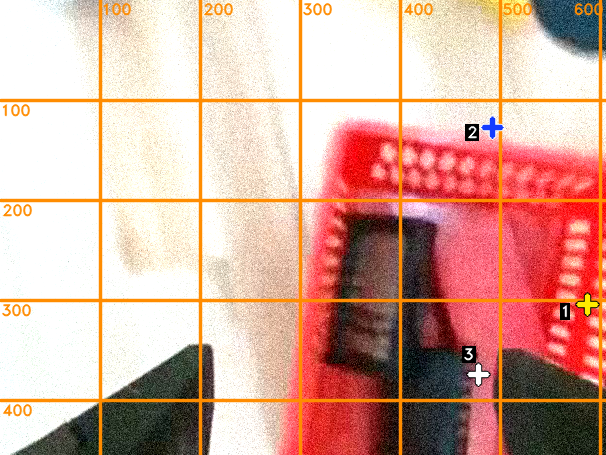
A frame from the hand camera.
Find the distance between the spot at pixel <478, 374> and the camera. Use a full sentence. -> The spot at pixel <478, 374> sits 259 mm from the camera.
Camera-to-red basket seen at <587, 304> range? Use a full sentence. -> Seen from the camera, the red basket seen at <587, 304> lies at a depth of 238 mm.
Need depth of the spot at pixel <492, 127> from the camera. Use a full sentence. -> The spot at pixel <492, 127> sits 268 mm from the camera.
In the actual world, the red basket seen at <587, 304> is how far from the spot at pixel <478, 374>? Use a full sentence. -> The vector from the red basket seen at <587, 304> to the spot at pixel <478, 374> has a length of 52 mm.
